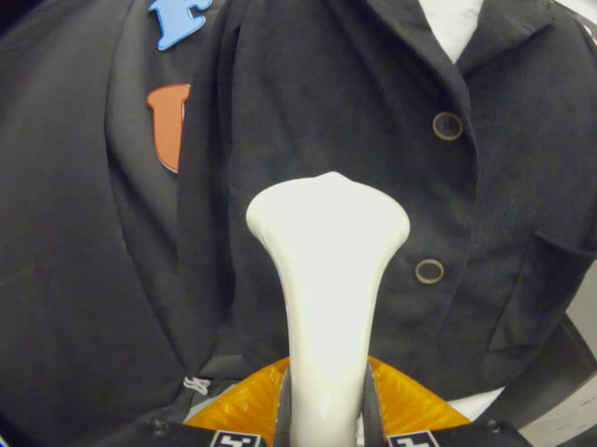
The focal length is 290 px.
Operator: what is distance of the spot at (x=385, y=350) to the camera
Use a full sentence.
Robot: From where the picture was taken, the spot at (x=385, y=350) is about 238mm away.
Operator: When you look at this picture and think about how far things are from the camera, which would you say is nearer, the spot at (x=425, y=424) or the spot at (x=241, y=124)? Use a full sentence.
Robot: Looking at the spot at (x=425, y=424) and the spot at (x=241, y=124), what sits nearer the lens is the spot at (x=425, y=424).
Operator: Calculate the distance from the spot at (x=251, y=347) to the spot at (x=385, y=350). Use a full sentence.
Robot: Measured in 3D, the distance from the spot at (x=251, y=347) to the spot at (x=385, y=350) is 144mm.
